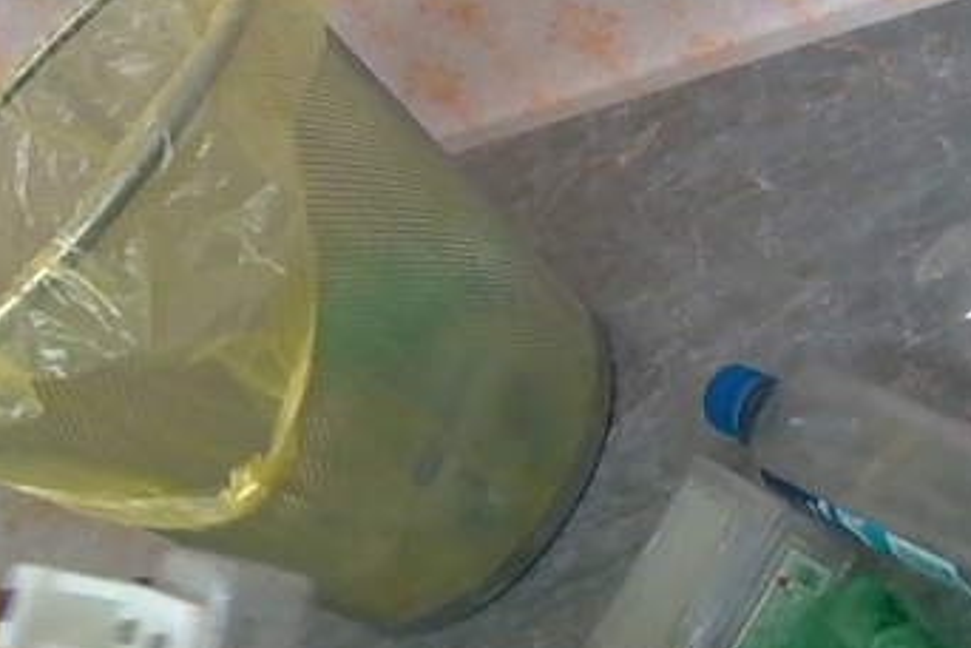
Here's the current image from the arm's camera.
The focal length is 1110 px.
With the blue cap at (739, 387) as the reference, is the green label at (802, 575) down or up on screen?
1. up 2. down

2. down

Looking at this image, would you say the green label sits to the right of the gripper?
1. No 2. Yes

2. Yes

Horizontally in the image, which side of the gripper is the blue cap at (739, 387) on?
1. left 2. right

2. right

